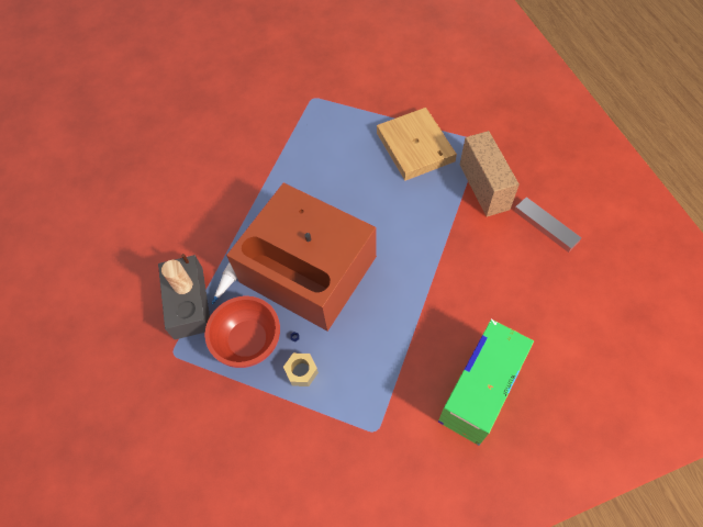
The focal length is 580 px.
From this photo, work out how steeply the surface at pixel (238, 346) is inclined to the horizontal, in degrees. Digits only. 0
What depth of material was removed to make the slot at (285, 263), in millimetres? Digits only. 43
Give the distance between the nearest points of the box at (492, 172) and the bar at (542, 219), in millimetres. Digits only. 5
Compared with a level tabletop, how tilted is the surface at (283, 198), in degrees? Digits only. 0
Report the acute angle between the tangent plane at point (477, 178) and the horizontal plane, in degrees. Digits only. 90
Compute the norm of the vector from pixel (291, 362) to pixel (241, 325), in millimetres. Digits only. 81
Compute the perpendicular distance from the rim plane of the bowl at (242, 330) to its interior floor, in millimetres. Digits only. 26
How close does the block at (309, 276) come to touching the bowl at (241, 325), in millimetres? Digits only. 13
